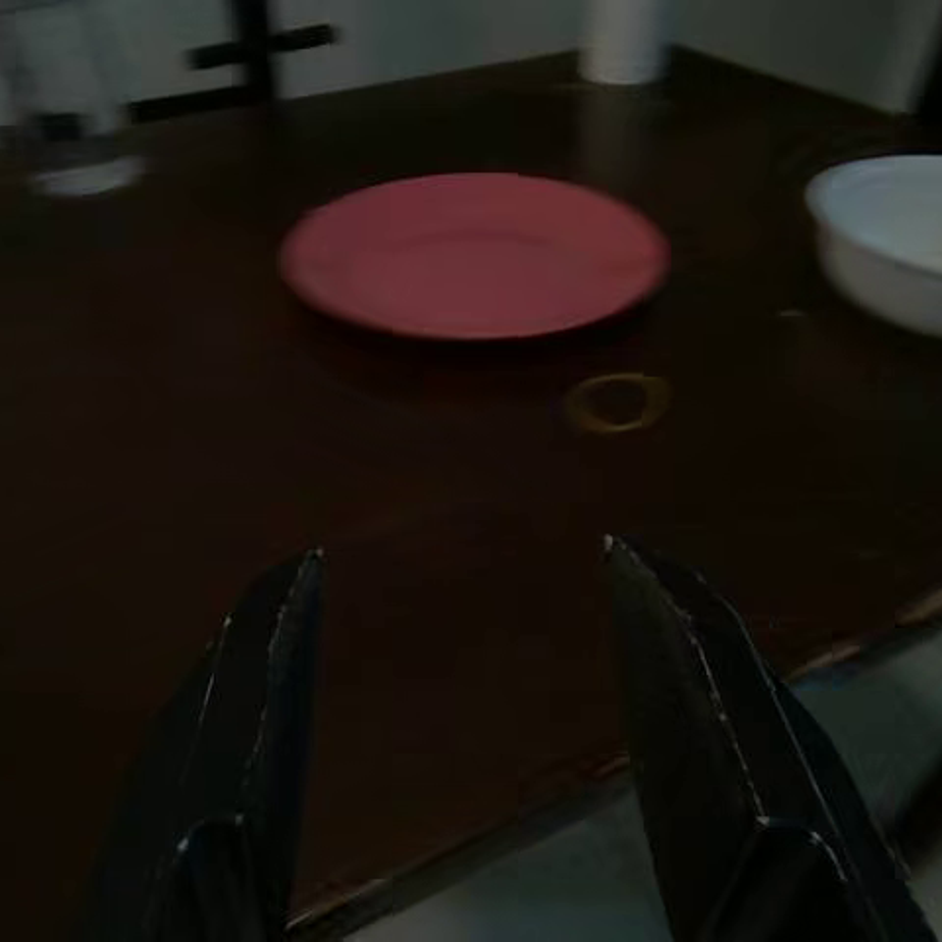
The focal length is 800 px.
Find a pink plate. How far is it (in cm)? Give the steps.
Pixel: (456, 256)
Opposite edges: (281, 256), (666, 256)
Apparent size = 666 − 281 = 385 px
True size ≈ 21.3 cm
Distance from the camera = focal length × true size / apparent size = 800 × 21.3 / 385 = 44.3 cm
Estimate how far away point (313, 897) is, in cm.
20.8
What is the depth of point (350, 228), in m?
0.489
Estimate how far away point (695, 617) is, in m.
0.082
